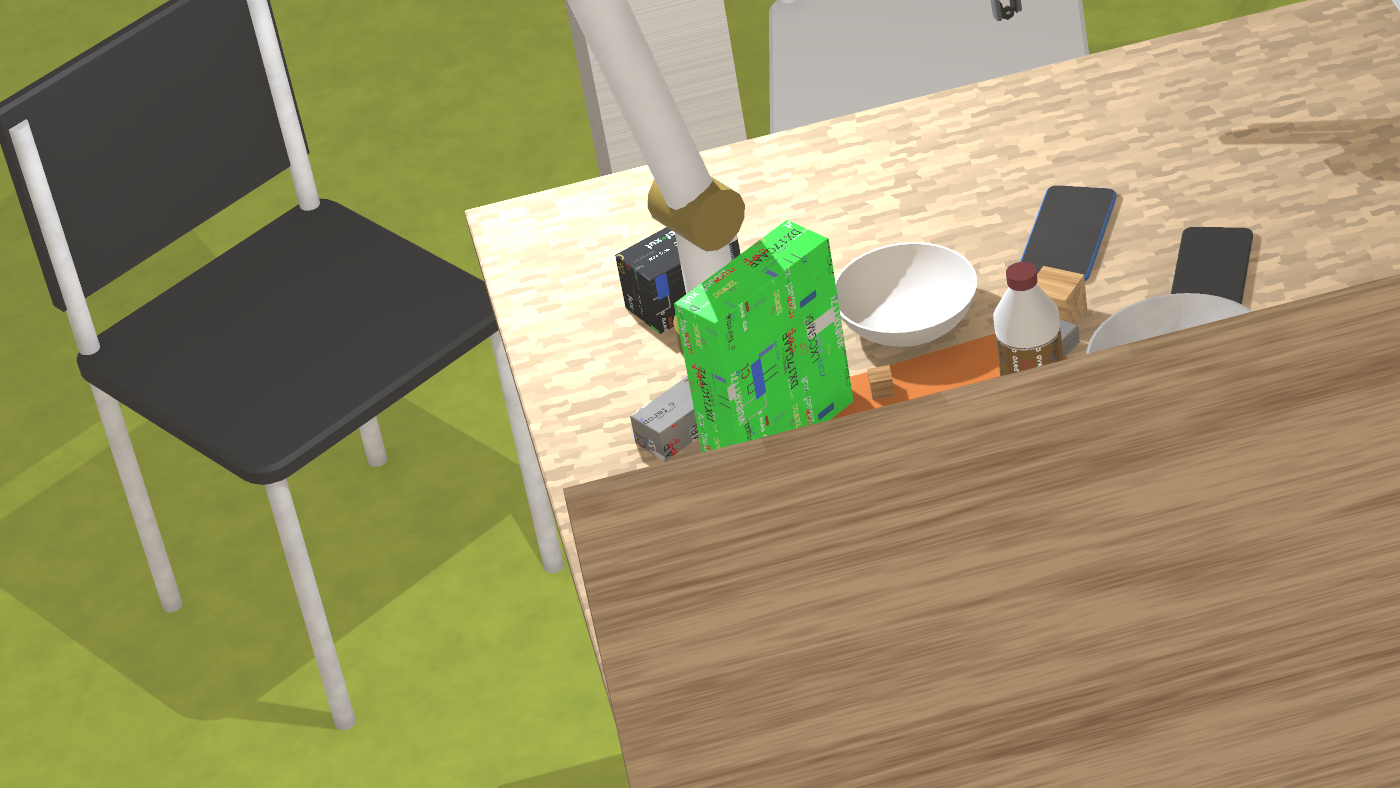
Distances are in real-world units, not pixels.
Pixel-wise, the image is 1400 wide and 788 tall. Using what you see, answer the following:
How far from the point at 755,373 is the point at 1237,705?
607 mm

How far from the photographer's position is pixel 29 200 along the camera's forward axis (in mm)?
4503

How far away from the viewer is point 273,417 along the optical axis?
4.50 metres

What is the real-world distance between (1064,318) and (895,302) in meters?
0.19

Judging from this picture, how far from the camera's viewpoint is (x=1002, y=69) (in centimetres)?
486.0

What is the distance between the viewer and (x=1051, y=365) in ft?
9.66

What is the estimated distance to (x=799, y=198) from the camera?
3939 millimetres

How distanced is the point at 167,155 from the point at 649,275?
111.1cm

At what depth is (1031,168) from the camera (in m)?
3.92

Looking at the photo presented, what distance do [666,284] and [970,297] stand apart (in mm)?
324

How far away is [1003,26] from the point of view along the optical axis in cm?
494.0

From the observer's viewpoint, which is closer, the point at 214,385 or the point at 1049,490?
the point at 1049,490

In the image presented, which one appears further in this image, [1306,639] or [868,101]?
[868,101]

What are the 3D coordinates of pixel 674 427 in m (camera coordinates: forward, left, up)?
(3.610, 0.026, -0.034)

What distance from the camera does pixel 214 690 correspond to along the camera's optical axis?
189.27 inches

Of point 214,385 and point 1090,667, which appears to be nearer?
point 1090,667

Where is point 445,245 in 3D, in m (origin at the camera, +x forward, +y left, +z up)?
(5.522, 0.394, 0.230)
